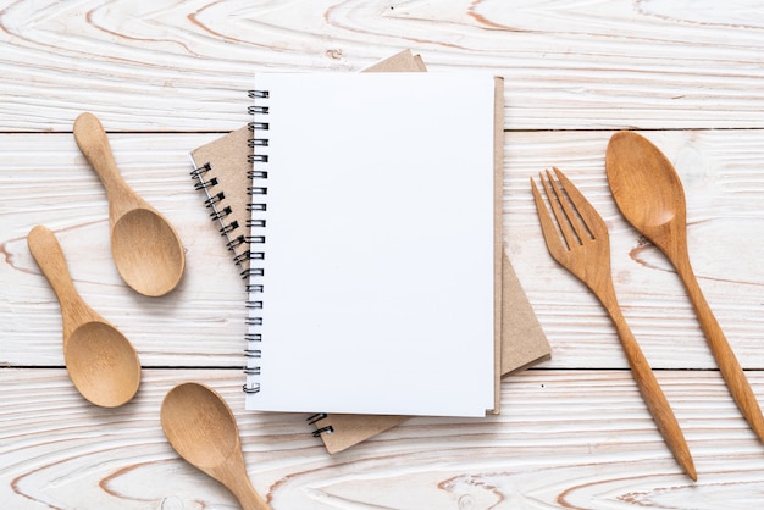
larger object (the large wooden spoon at pixel (131,221) vs the wooden fork at pixel (597,278)) ... the wooden fork
the white notebook at pixel (372,244) z distance from camera ... 76.0 centimeters
width of the white notebook at pixel (372,244) ... 14.9 centimeters
